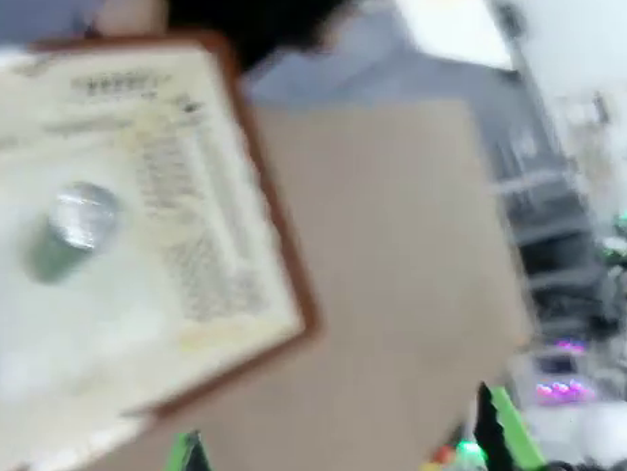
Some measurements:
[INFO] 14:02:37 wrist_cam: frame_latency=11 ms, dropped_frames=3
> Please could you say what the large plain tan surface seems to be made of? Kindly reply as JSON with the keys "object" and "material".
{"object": "large plain tan surface", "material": "possibly cardboard or wood, too blurry to be sure"}
> Q: distance between the surface at (626, 41) and the surface at (235, 88)?
Best guess: 341.1 cm.
> Looking at this photo, what's the depth of the point located at (270, 223)?
Around 37.0 cm.
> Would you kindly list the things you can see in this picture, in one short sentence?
I can see a silver-and-green cylindrical object on a pale printed sheet or tray with a brown edge, a tan surface, green-and-black gripper parts, and some blurry grey items and purple lights in the background.
> distance from the point located at (270, 223) to the surface at (292, 334)?
~8.6 cm
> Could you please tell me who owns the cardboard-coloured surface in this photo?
Sorry, the photo can't show that.
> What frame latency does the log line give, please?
11 ms
